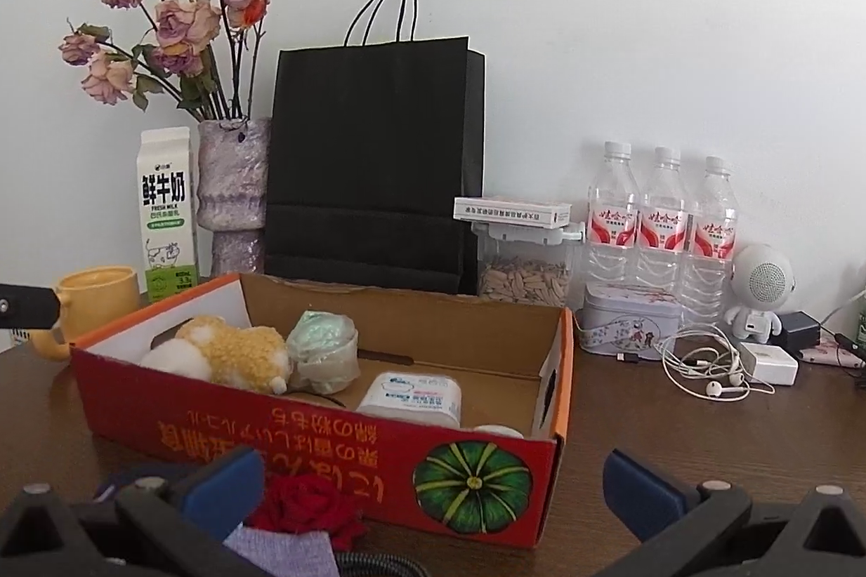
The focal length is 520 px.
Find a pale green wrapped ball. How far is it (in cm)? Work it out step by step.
Position in the image: (326, 349)
Edge pixels: (288, 354), (357, 351)
Size in the image = √((357 − 288)² + (354 − 351)²) = 69 px
True size ≈ 5.5 cm
Distance from the camera = focal length × true size ÷ size in the image = 520 × 5.5 ÷ 69 = 41.4 cm
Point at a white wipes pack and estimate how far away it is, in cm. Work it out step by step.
Position in the image: (414, 394)
Edge pixels: (366, 392), (460, 403)
Size in the image = √((460 − 366)² + (403 − 392)²) = 95 px
True size ≈ 6.0 cm
Distance from the camera = focal length × true size ÷ size in the image = 520 × 6.0 ÷ 95 = 32.8 cm
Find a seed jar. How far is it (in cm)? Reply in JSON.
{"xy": [522, 272], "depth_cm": 55.5}
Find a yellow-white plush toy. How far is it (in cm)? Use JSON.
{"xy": [224, 356], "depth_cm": 37.7}
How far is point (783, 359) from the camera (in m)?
0.469
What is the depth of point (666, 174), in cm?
56.2
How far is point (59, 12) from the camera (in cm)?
75.2
